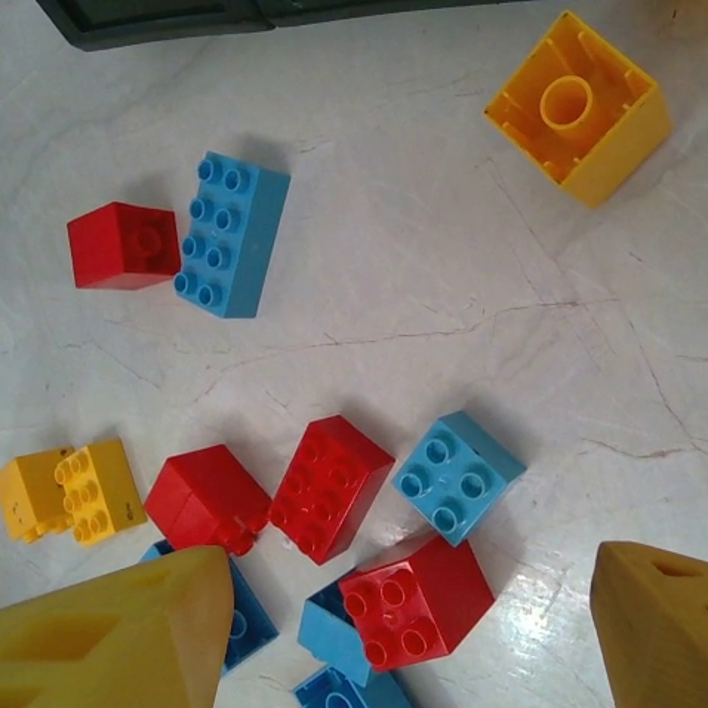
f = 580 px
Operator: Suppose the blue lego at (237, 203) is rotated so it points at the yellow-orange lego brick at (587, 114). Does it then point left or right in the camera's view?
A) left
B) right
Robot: B) right
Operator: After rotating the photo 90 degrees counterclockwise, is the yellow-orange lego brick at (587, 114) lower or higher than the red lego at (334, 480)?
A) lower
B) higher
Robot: B) higher
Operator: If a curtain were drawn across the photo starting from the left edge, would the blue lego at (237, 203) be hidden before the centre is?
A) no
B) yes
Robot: B) yes
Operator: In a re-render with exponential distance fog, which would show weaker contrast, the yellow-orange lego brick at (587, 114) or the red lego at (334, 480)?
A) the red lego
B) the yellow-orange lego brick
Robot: A) the red lego
